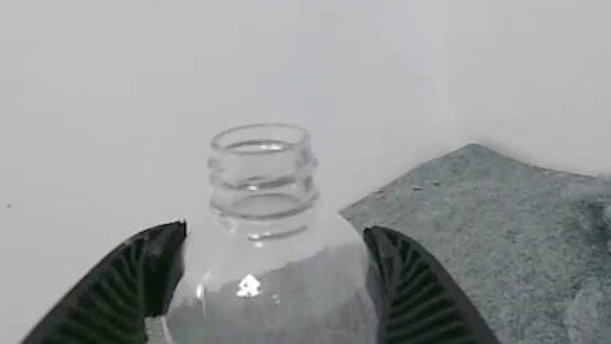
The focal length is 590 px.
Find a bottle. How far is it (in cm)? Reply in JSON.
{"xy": [270, 320], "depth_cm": 10.4}
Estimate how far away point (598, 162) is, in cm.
54.2
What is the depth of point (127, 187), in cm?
48.2
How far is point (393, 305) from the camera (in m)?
0.101
